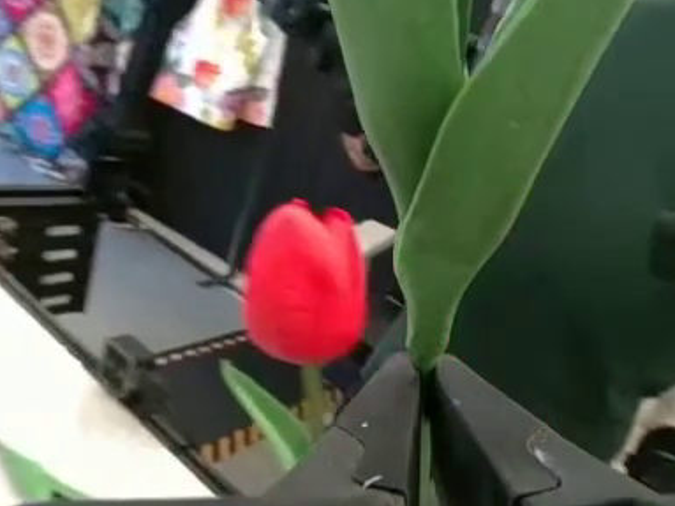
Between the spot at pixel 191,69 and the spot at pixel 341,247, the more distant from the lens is the spot at pixel 191,69.
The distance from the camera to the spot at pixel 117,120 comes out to 3.0 feet.
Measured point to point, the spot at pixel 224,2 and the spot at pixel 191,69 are 1.1 feet apart.
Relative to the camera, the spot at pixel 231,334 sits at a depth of 7.9 feet.
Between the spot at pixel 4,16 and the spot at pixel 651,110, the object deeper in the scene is the spot at pixel 4,16.
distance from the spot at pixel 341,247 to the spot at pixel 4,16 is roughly 12.2 feet
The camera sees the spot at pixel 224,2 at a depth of 8.2 feet.
